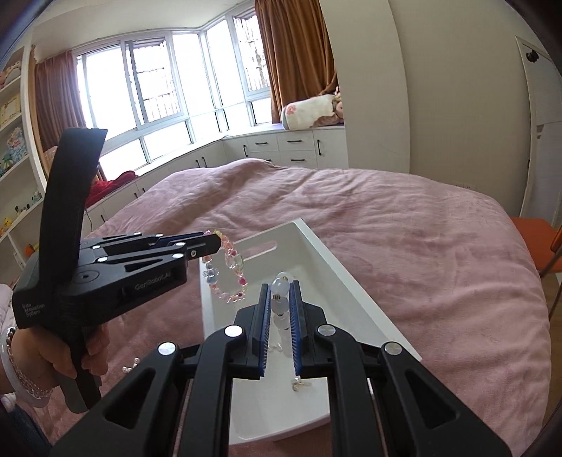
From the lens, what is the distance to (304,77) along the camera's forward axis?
1.729 metres

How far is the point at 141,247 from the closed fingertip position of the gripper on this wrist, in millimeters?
133

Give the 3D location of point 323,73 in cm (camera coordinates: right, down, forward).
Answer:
(40.4, -151.4, 161.2)

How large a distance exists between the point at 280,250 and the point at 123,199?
5.400ft

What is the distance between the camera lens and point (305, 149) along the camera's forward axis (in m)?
1.678

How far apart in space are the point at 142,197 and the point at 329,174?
1.064m

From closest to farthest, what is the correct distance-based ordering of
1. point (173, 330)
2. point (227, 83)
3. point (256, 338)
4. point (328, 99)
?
point (256, 338) < point (173, 330) < point (328, 99) < point (227, 83)

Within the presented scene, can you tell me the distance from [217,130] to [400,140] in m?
2.597

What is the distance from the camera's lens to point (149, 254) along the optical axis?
124 millimetres

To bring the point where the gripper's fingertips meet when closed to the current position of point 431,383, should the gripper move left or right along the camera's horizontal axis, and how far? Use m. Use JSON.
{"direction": "right", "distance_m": 0.046}

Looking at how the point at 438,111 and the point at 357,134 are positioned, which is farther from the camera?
the point at 357,134

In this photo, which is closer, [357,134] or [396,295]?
[396,295]

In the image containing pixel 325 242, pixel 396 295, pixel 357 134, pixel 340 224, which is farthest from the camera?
pixel 357 134

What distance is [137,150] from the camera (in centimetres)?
189.7

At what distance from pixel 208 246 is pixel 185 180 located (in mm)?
1007

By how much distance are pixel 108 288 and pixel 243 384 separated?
233 millimetres

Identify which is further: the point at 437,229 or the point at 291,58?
the point at 291,58

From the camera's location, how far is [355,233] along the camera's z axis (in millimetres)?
443

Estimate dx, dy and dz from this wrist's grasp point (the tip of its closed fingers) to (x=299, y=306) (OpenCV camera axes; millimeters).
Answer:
(7, -3, -35)

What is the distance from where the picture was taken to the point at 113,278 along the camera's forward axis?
0.083 metres

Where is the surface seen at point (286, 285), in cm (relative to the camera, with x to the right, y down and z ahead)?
(0.3, 2.9, 11.7)

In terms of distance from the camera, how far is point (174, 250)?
13.9 cm

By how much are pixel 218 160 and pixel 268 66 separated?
46.09 inches

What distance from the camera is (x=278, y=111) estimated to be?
2.075 metres

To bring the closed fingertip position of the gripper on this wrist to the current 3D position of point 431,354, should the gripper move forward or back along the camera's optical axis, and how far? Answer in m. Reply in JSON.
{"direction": "forward", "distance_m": 0.069}

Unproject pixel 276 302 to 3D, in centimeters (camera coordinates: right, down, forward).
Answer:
(-0.3, 3.6, 11.1)

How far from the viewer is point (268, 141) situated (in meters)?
1.834
